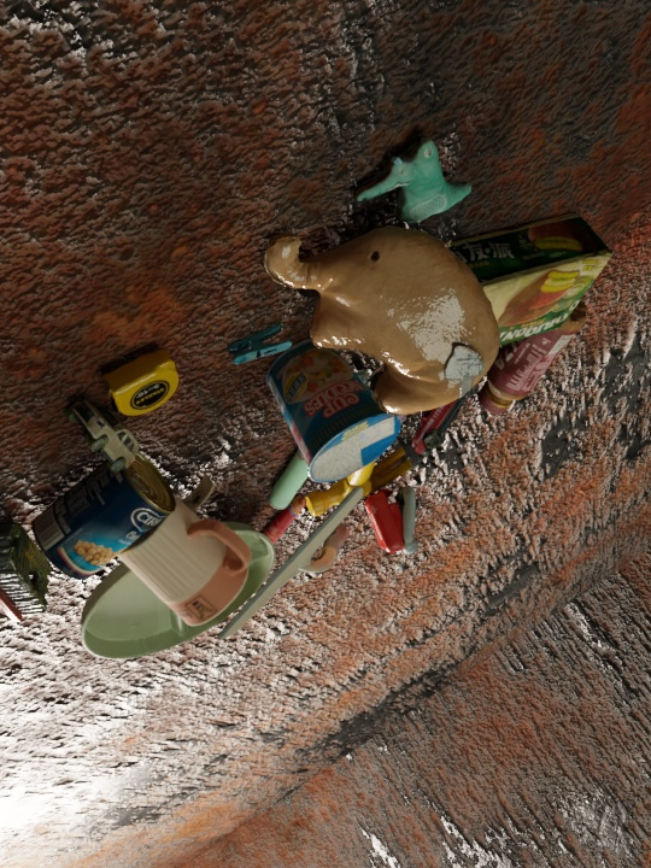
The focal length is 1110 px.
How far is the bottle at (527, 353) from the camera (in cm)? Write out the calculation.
Opposite edges: (581, 303), (492, 414)
Actual span: about 16.3 cm
Apparent span = sqrt((581 - 492)^2 + (414 - 303)^2) = 142 px
Depth = focal length * actual span / apparent span = 1110 * 16.3 / 142 = 127.4 cm
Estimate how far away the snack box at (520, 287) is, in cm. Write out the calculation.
Opposite edges: (486, 296), (599, 236)
Actual span: about 12.5 cm
Apparent span = sqrt((599 - 486)^2 + (296 - 236)^2) = 128 px
Depth = focal length * actual span / apparent span = 1110 * 12.5 / 128 = 108.4 cm
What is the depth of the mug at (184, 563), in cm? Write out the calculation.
Opposite edges: (157, 526), (233, 601)
Actual span: about 10.1 cm
Apparent span = sqrt((233 - 157)^2 + (601 - 526)^2) = 107 px
Depth = focal length * actual span / apparent span = 1110 * 10.1 / 107 = 104.8 cm
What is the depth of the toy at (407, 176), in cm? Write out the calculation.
Opposite edges: (359, 201), (432, 140)
Actual span: about 7.6 cm
Apparent span = sqrt((432 - 359)^2 + (201 - 140)^2) = 95 px
Depth = focal length * actual span / apparent span = 1110 * 7.6 / 95 = 88.8 cm
